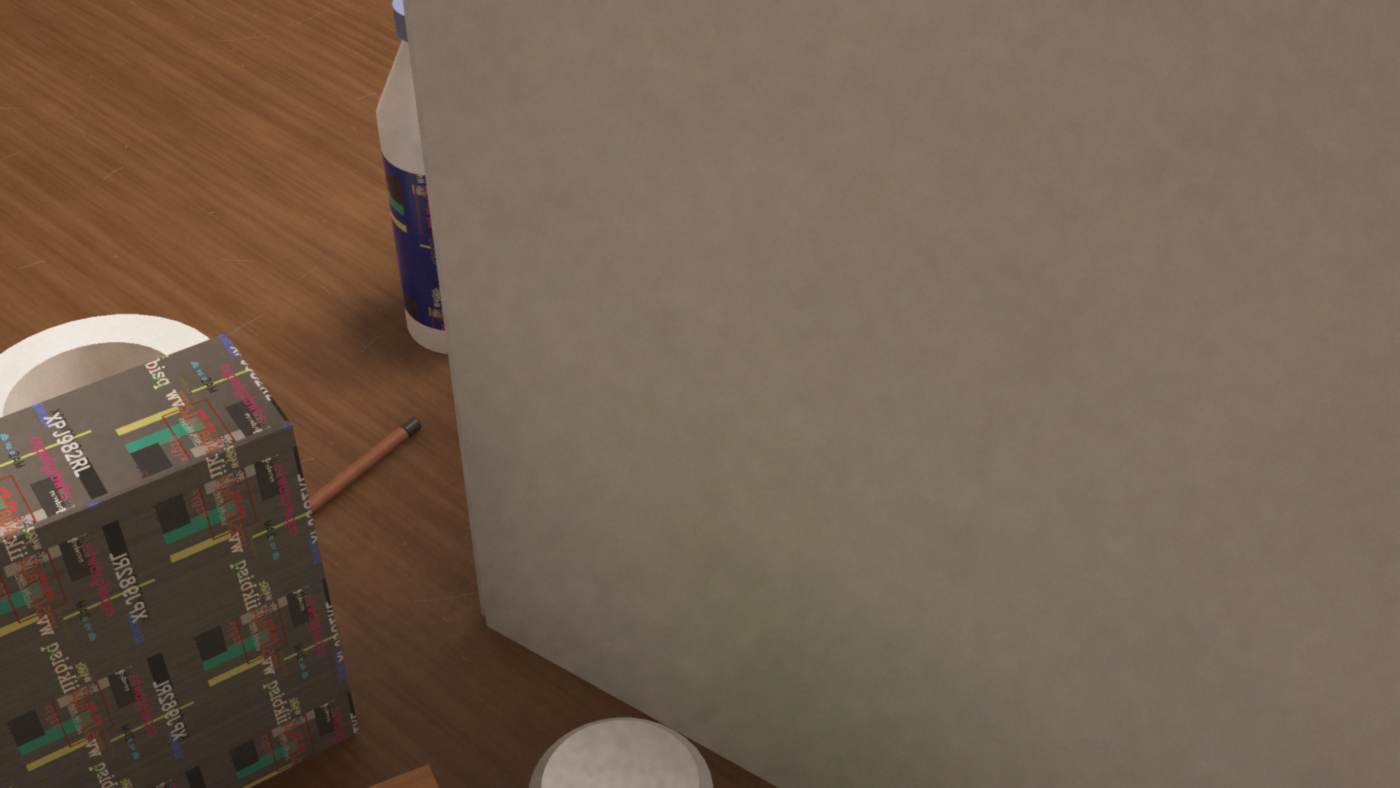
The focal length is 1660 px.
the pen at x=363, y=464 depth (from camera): 752 mm
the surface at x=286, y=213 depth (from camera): 910 mm
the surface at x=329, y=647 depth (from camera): 610 mm
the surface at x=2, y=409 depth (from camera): 718 mm
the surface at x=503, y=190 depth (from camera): 524 mm
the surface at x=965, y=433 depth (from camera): 467 mm
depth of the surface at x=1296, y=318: 385 mm
